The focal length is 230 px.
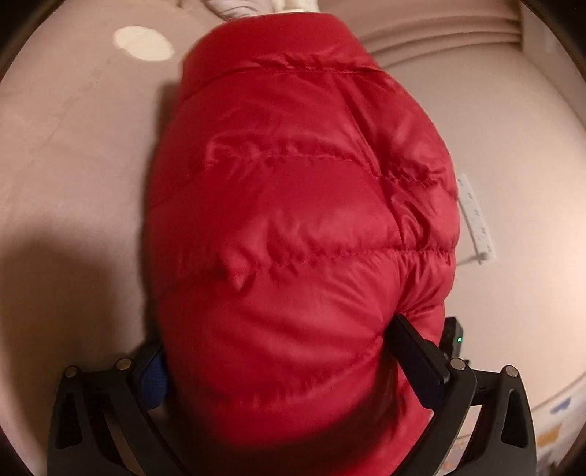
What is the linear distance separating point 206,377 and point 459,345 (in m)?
0.313

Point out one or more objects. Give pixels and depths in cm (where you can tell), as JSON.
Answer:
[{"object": "red puffer jacket", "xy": [293, 183]}, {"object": "white power strip", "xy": [476, 220], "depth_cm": 71.4}, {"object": "pink spotted bed cover", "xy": [73, 147]}]

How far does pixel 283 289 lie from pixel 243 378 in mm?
30

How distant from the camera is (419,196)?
9.2 centimetres

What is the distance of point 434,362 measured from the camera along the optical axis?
0.066 metres

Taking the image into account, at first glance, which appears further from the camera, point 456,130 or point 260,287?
point 456,130

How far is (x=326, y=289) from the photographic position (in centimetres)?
6.6

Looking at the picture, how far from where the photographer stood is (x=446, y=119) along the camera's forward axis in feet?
2.544

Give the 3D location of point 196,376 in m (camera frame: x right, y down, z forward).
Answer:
(-0.032, 0.042, 0.061)

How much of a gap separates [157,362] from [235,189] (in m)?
0.070

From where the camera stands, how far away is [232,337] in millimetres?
59

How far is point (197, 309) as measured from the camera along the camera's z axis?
62 mm

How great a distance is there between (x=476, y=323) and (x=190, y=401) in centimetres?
107.8

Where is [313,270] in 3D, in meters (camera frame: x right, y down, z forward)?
(0.006, 0.006, 0.066)

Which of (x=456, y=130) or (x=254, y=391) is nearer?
(x=254, y=391)

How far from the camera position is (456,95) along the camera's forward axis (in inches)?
28.76

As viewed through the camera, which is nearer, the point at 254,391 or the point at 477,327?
the point at 254,391

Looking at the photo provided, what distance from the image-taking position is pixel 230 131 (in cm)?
6.9
